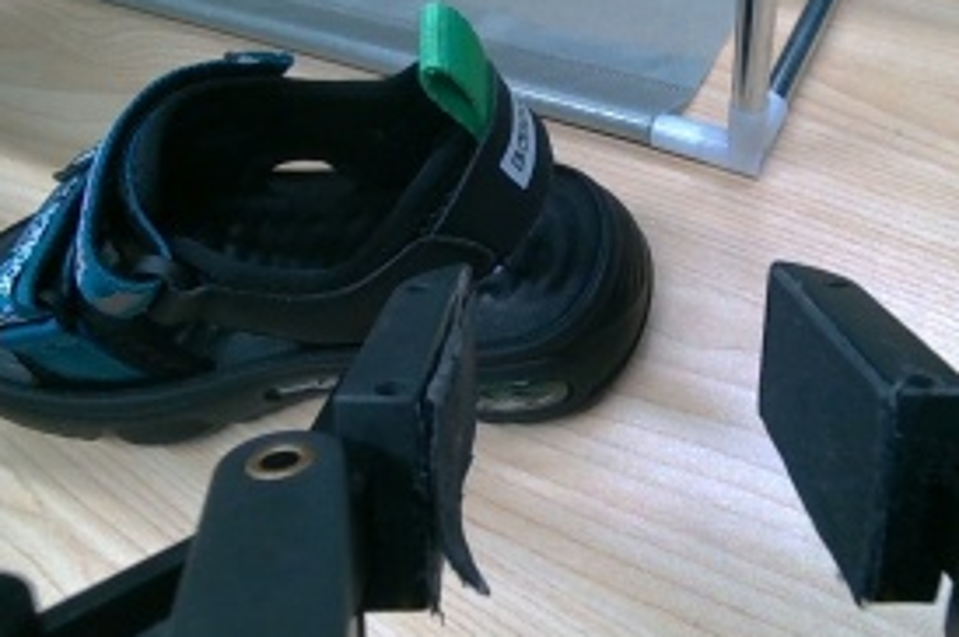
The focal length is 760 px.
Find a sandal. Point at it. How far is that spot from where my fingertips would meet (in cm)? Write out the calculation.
Where the fingertips would meet: at (619, 313), depth: about 11.2 cm
Sandal: at (159, 313), depth: about 15.9 cm
Forward = object depth - fingertip depth = 15.9 - 11.2 = 4.7 cm
Right of the fingertips: about -9.2 cm
Down from the fingertips: about 0.3 cm
Distance = sqrt(forward^2 + right^2 + down^2) = sqrt(4.7^2 + (-9.2)^2 + 0.3^2) = 10.3 cm
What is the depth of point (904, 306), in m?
0.202
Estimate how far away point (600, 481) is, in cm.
19.0
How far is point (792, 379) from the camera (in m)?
0.093
